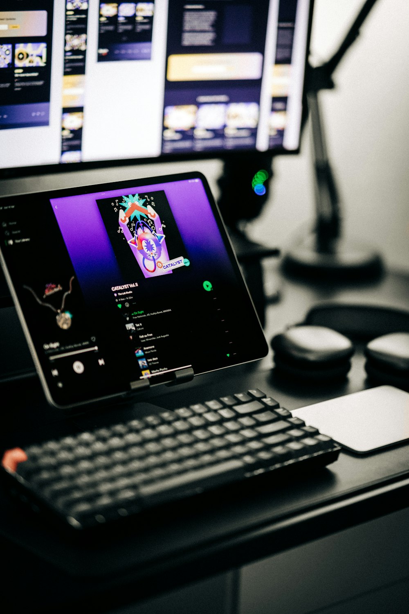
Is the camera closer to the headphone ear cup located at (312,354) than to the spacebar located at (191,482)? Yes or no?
No

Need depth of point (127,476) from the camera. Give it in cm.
I'd say 92.6 cm.

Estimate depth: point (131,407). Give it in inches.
That's 44.4 in.

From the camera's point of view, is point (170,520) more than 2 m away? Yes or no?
No

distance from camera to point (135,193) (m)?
It's about 1.171 m away.

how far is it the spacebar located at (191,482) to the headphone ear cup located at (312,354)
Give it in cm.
They're about 31.9 cm apart.

